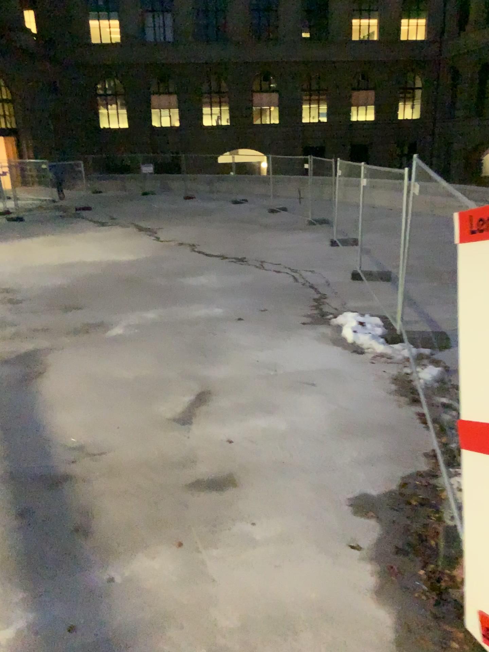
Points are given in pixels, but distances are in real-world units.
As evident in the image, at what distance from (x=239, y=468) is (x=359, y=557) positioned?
1.18 m

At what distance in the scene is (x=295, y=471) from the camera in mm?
4094

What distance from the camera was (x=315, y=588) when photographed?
10.0ft

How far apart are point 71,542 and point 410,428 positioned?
2.81m

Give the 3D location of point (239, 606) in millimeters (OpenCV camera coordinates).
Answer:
(-22, 1569, 2963)

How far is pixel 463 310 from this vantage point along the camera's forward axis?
264 centimetres

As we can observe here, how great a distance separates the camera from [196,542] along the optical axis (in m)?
3.42

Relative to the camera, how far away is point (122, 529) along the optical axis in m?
3.54

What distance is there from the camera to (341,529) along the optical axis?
11.4 feet

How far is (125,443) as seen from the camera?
4.49m

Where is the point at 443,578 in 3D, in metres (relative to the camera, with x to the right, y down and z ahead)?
(1.13, 1.46, 3.06)

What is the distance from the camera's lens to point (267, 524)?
3561mm

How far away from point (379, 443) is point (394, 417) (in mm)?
451

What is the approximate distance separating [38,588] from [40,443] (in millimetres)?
1585

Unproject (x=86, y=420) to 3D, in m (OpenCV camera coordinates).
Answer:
(-1.41, 0.91, 4.88)

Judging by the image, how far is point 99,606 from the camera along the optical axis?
2.97 m
